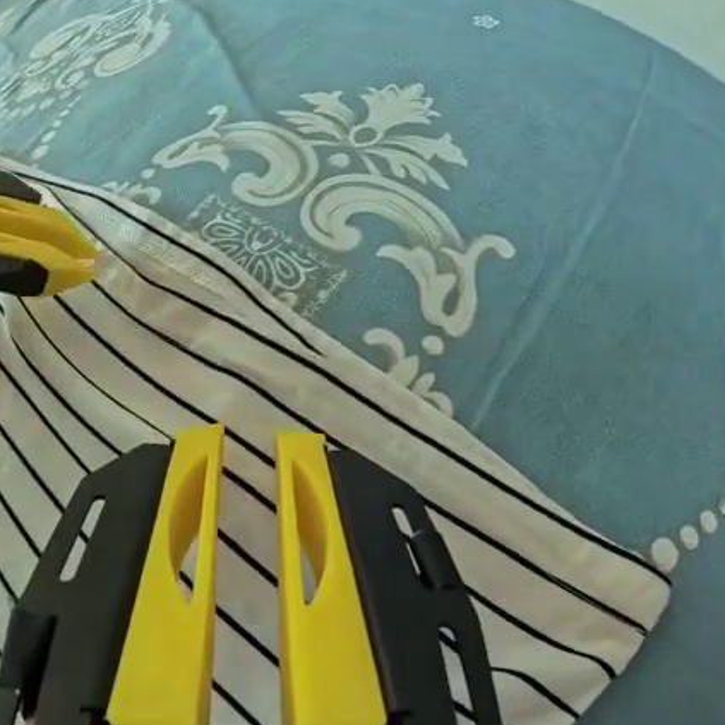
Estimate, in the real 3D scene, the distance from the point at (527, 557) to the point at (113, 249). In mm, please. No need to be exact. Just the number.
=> 279
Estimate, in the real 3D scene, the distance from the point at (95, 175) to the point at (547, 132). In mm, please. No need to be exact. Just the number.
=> 330
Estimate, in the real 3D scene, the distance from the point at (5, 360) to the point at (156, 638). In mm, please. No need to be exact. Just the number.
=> 249
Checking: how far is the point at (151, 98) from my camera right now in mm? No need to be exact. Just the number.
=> 363
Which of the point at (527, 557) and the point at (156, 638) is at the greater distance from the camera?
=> point at (527, 557)
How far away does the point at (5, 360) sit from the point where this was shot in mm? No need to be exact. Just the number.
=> 229
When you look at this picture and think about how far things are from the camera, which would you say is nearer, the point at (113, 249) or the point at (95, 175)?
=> point at (113, 249)
